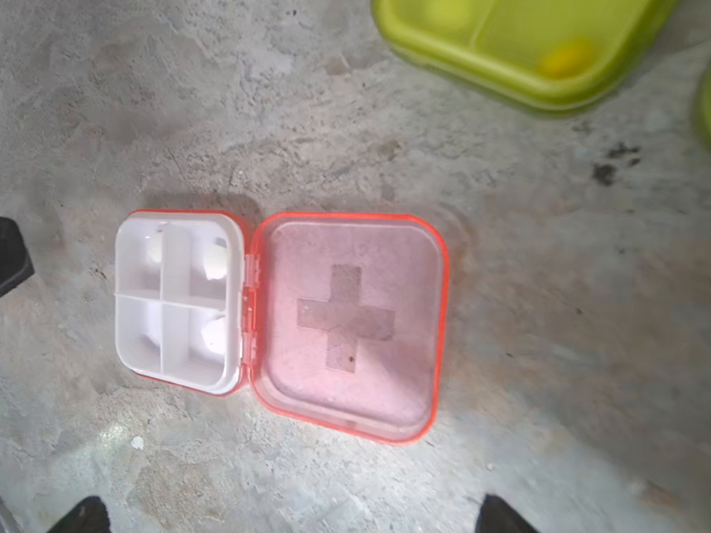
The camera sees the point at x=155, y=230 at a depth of 171 mm.
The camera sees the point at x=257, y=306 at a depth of 165 mm.
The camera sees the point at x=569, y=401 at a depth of 134 mm.
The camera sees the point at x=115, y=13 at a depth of 186 mm.
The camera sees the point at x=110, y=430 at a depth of 200 mm.
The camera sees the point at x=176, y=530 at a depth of 187 mm.
